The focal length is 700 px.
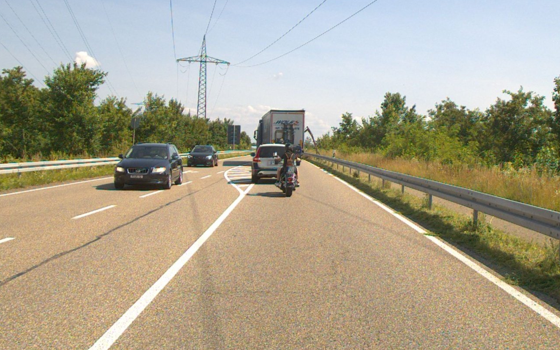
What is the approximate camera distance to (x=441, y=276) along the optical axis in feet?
26.8

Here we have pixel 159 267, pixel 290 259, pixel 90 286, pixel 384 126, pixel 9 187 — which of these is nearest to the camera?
pixel 90 286

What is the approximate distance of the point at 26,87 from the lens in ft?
129

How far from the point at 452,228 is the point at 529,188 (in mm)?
6973

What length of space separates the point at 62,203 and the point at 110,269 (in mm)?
9971

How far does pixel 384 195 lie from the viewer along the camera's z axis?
68.3 feet

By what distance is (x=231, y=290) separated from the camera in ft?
24.3

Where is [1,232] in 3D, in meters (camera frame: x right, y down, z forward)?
(-4.63, 0.92, 12.04)

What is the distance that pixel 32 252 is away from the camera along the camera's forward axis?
9.97 meters

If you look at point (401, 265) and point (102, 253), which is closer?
point (401, 265)

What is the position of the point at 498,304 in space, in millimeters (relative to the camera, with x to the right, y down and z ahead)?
(2102, 1191, 6725)

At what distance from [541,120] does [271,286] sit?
41.8 meters

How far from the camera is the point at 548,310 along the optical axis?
6.44m

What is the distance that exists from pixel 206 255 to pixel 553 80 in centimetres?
3434

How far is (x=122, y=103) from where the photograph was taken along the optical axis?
199 feet

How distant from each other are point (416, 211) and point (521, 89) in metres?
37.0

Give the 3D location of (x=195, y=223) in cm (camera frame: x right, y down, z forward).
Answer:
(-162, 88, 1365)

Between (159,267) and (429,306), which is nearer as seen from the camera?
(429,306)

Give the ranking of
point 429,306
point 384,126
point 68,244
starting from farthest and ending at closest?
point 384,126 > point 68,244 > point 429,306

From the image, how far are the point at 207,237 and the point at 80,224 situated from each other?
10.3ft

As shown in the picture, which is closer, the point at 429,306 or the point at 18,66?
the point at 429,306

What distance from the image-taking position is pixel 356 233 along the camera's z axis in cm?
1217

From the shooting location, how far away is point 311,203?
18350mm
